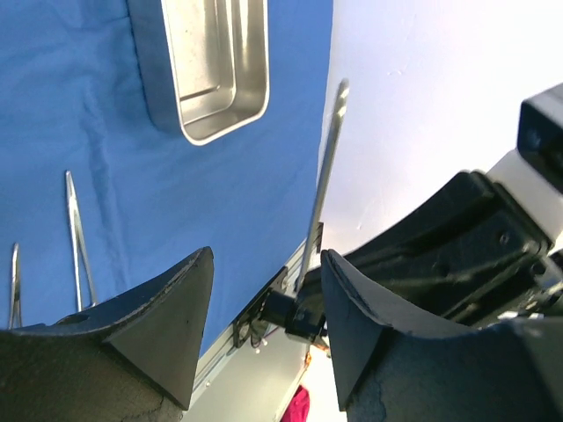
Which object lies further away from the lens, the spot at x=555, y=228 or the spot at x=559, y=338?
The spot at x=555, y=228.
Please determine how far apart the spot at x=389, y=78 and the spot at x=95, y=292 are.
65.8cm.
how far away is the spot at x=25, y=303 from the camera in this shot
25.8cm.
